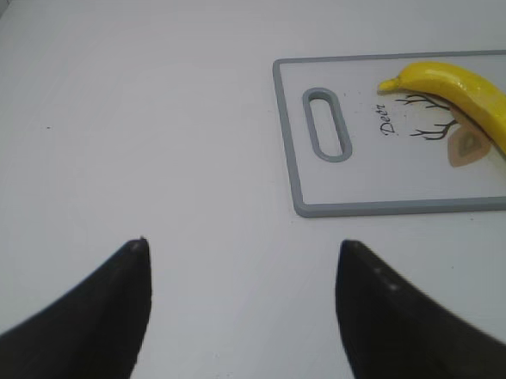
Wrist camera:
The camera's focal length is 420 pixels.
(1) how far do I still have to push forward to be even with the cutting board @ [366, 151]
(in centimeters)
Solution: About 30.4 centimeters.
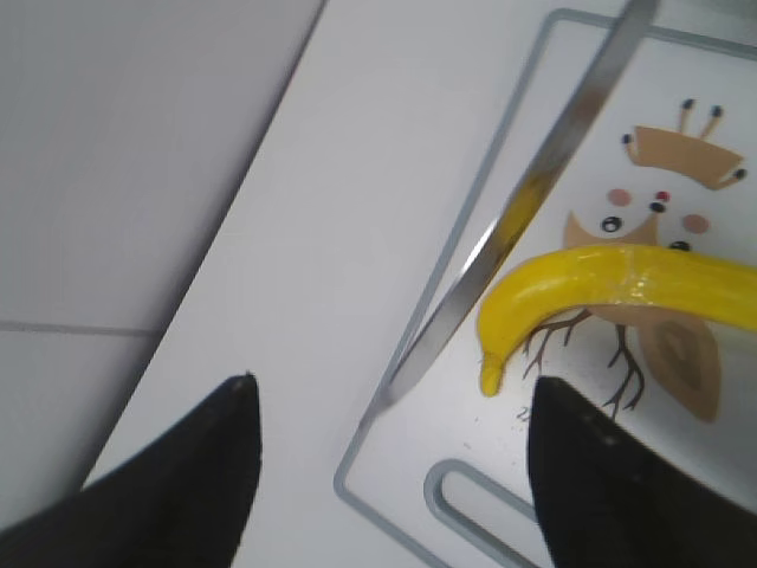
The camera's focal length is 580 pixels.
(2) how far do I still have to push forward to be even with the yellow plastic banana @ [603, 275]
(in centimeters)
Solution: About 19.4 centimeters.
